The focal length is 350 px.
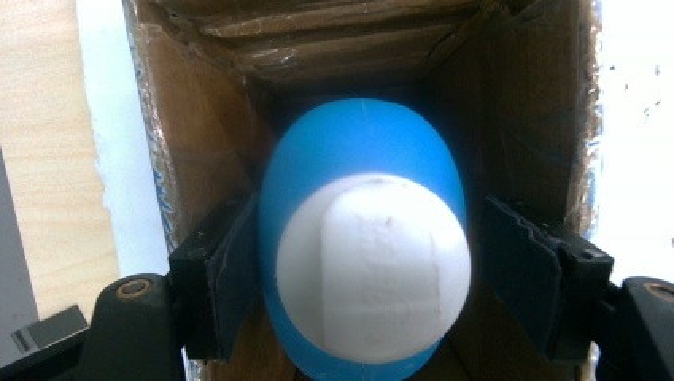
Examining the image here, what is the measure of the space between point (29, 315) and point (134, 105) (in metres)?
0.20

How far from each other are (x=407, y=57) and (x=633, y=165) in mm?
208

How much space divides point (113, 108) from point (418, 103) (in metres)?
0.22

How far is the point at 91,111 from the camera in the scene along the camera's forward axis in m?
0.25

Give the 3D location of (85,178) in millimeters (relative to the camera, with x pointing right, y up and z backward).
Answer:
(-193, 10, -262)

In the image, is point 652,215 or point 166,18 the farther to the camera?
point 652,215

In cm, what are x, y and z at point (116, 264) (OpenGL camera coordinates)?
(-17.2, -5.7, -26.8)

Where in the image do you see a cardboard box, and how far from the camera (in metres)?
(509, 102), 0.108 metres

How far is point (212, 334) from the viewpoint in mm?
66

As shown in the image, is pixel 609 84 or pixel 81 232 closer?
pixel 609 84

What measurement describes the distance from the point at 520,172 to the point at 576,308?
0.04 m

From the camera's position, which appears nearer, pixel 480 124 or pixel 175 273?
pixel 175 273

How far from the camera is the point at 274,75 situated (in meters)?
0.16

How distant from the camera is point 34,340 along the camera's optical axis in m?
0.28

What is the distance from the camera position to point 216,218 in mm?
79

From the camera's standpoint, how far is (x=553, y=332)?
0.221 feet

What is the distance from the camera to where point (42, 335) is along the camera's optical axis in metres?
0.28

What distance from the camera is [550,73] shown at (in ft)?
0.29
